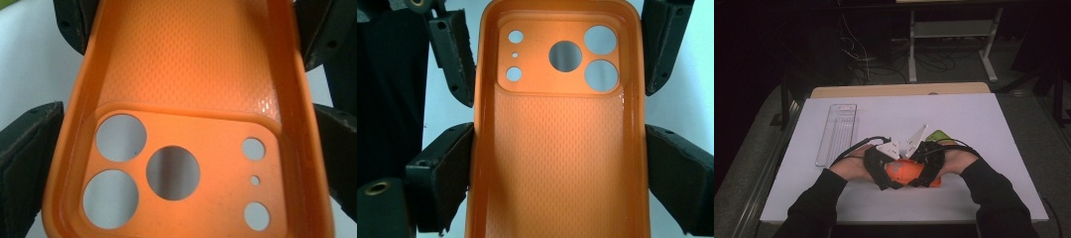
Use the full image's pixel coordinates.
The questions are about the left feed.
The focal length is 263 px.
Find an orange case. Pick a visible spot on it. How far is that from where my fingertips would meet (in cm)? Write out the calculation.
Where the fingertips would meet: pixel (181, 114), depth: about 11.4 cm
Orange case: pixel (187, 101), depth: about 9.1 cm
Ahead = object depth - fingertip depth = 9.1 - 11.4 = -2.3 cm
Right of the fingertips: about 0.0 cm
Down from the fingertips: about -0.6 cm
Straight-line distance = sqrt(ahead^2 + right^2 + down^2) = sqrt((-2.3)^2 + 0.0^2 + (-0.6)^2) = 2.4 cm
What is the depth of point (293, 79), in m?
0.087
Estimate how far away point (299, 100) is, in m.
0.076
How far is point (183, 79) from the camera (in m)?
0.095
